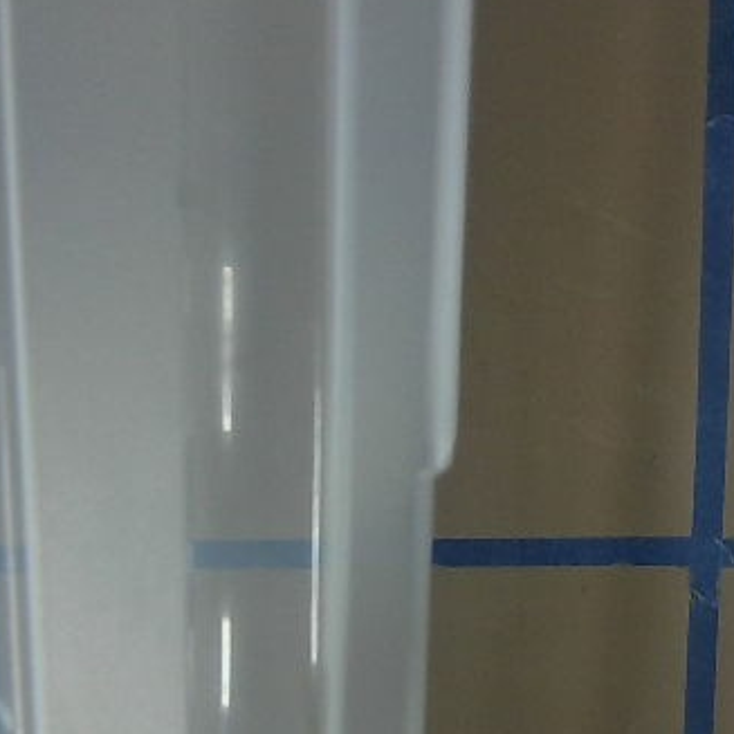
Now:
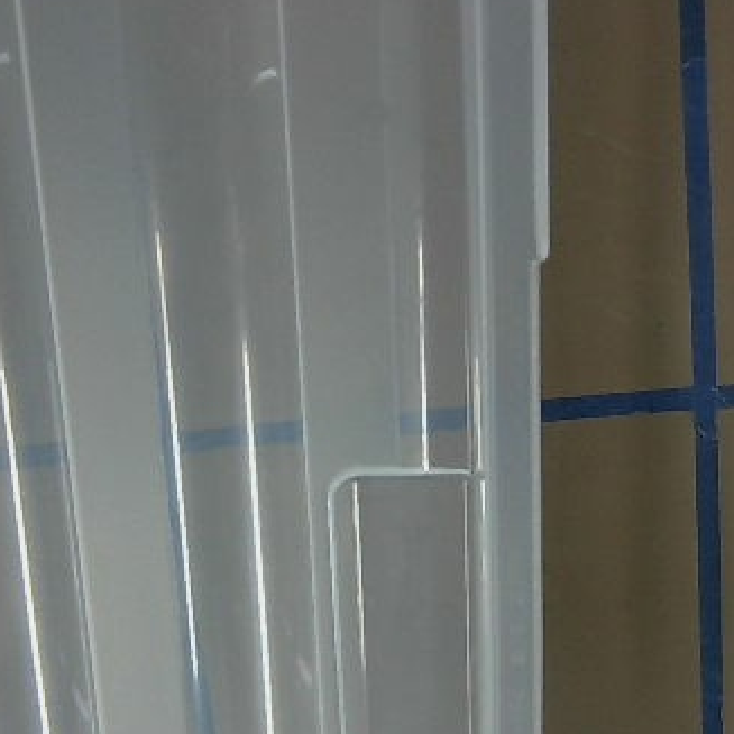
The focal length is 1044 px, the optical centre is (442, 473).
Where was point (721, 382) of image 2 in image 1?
[729, 534]
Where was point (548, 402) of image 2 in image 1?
[500, 543]
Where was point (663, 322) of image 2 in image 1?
[658, 452]
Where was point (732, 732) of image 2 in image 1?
out of view
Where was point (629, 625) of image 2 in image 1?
out of view
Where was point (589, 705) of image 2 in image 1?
out of view
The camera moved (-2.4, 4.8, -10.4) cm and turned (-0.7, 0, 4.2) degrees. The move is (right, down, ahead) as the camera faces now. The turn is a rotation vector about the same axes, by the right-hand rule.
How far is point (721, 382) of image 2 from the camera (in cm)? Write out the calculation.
Match in image 1: (729, 534)
Lens distortion: small
With the camera's turn undone = (729, 534) rotated by (0.7, 0, -4.2) degrees = (732, 500)
Disparity in y = 500 − 382 = 118 px
Pixels from centre = 500 − 473 = 27 px
Depth = (focal length × move down − pixels from centre × move ahead) ÷ disparity = (1044 × 4.8 − 27 × (-10.4)) ÷ 118 = (5011.2 − (-280.8)) ÷ 118 = 5292 ÷ 118 = 44.8 cm
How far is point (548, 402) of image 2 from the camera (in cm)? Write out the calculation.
Match in image 1: (500, 543)
Lens distortion: small
With the camera's turn undone = (500, 543) rotated by (0.7, 0, -4.2) degrees = (504, 526)
Disparity in y = 526 − 402 = 124 px
Pixels from centre = 526 − 473 = 53 px
Depth = (focal length × move down − pixels from centre × move ahead) ÷ disparity = (1044 × 4.8 − 53 × (-10.4)) ÷ 124 = (5011.2 − (-551.2)) ÷ 124 = 5562.4 ÷ 124 = 44.9 cm
